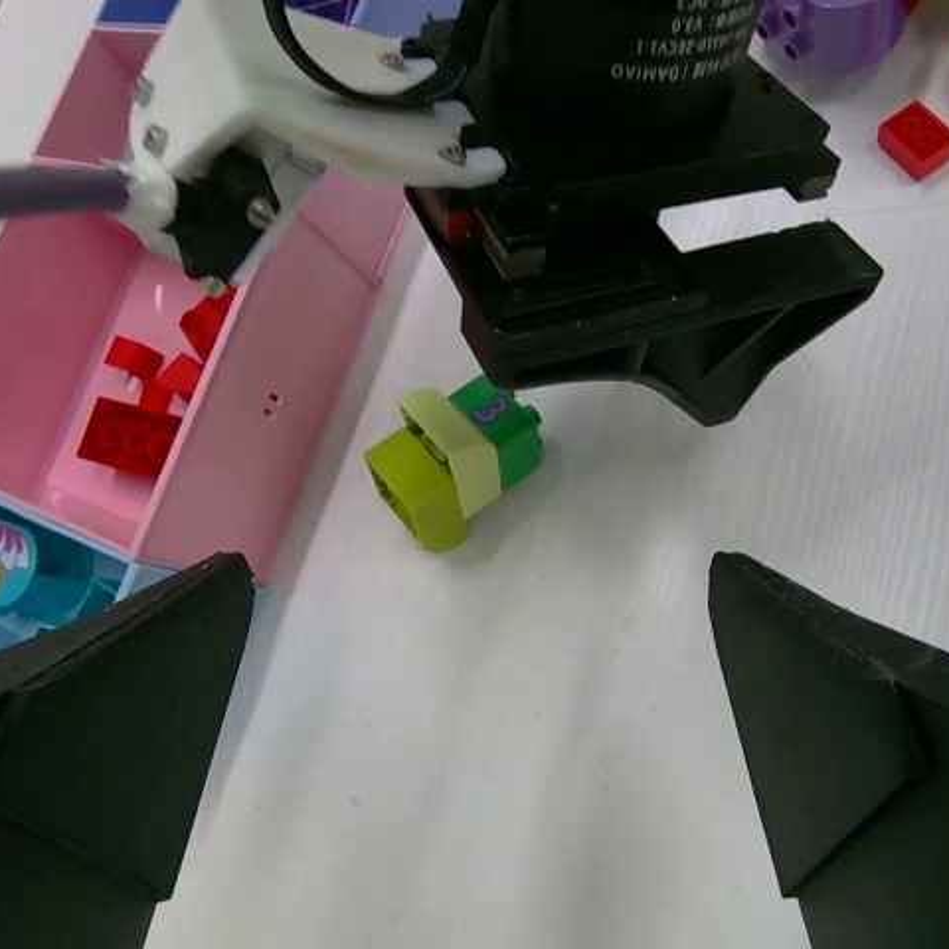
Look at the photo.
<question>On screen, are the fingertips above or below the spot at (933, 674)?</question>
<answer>above</answer>
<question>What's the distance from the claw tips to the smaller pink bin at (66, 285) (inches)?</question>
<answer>approximately 13.7 inches</answer>
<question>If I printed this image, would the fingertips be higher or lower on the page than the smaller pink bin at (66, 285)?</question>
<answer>lower</answer>
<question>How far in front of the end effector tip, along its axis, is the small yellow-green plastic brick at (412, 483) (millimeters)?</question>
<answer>approximately 94 millimeters</answer>
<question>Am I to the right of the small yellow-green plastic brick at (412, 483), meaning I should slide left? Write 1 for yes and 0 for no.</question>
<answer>1</answer>
